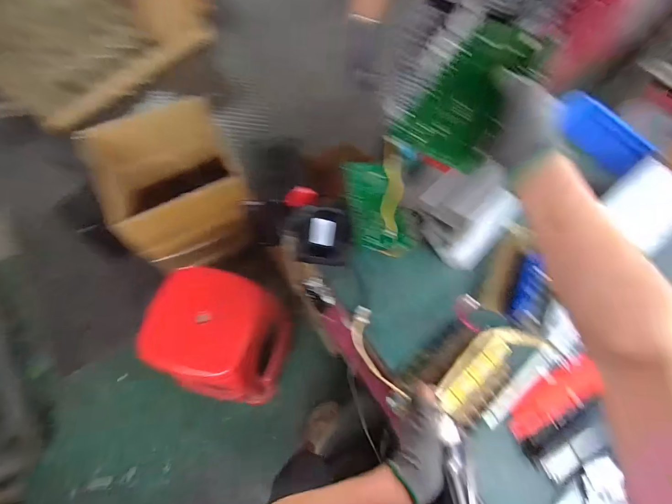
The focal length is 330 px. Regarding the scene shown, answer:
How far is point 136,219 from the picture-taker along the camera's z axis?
1103mm

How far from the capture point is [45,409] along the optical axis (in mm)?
1128

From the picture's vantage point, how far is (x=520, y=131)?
0.36 m

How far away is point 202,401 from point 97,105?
62.54 inches

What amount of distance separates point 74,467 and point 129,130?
3.888 ft

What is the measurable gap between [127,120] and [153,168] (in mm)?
179

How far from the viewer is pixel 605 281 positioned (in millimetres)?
279

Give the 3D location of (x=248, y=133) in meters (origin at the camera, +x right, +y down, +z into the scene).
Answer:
(-0.402, -0.542, 1.520)

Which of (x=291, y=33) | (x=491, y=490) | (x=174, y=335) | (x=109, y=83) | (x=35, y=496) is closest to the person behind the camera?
(x=491, y=490)

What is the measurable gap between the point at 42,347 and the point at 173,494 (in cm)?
77.2

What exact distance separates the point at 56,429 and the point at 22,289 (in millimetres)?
560

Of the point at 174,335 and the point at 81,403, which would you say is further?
the point at 81,403

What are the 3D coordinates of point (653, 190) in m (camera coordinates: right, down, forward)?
(0.694, -0.135, 0.726)

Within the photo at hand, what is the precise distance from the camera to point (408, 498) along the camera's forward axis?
0.41 metres

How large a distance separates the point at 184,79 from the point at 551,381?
6.826ft

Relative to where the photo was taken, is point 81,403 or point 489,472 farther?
point 81,403

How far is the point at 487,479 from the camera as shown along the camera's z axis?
1.857ft

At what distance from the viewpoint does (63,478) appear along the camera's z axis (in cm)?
110.9

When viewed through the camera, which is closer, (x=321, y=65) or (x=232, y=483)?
(x=232, y=483)

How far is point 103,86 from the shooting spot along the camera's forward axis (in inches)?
67.71

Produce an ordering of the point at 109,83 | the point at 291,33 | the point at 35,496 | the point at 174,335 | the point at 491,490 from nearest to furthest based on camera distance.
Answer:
the point at 491,490, the point at 174,335, the point at 35,496, the point at 291,33, the point at 109,83

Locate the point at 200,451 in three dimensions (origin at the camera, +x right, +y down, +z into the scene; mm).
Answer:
(-510, 750, 1253)

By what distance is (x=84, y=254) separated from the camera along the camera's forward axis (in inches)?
52.65
